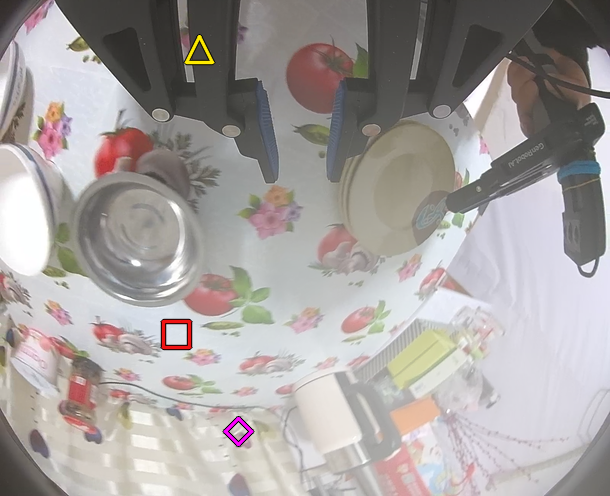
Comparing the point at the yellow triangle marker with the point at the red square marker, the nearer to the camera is the point at the yellow triangle marker.
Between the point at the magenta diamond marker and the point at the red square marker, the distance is 0.369 m.
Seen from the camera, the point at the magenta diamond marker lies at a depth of 0.403 m.
